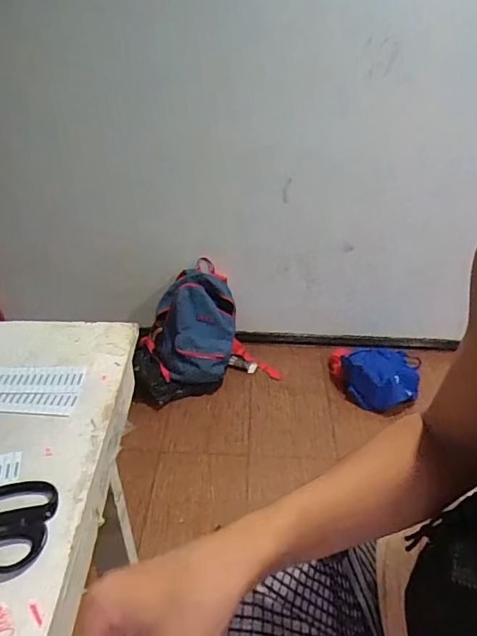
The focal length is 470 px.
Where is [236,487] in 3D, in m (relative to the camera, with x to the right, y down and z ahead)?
(-0.006, 0.529, 1.463)

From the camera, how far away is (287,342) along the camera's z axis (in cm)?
199.5

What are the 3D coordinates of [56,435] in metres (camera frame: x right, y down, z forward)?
(-0.192, 0.124, 0.493)

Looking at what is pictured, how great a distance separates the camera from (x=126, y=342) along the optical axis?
615 millimetres

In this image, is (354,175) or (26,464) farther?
(354,175)

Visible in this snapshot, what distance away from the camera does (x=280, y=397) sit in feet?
5.760

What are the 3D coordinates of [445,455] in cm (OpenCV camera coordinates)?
(16.8, 11.2, 38.1)

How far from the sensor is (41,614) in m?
0.354

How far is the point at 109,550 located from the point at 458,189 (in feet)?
5.363

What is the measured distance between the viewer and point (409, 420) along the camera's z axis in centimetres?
39.0

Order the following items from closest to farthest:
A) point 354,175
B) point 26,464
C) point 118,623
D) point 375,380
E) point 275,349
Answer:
point 118,623
point 26,464
point 354,175
point 375,380
point 275,349

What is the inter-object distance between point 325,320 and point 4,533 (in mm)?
1619

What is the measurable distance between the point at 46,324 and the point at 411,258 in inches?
58.79

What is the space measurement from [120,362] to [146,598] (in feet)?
1.168

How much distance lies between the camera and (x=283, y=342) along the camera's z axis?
1.994 metres

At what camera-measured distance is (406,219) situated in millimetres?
1697

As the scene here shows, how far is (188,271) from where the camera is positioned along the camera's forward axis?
5.697 feet

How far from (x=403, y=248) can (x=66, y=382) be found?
60.13 inches

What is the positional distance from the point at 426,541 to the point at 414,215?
1503 millimetres

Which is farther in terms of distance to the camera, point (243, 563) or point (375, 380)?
point (375, 380)

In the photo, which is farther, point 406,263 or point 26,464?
point 406,263

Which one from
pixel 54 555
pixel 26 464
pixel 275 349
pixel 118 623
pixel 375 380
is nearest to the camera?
pixel 118 623

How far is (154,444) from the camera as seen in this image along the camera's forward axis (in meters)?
1.564
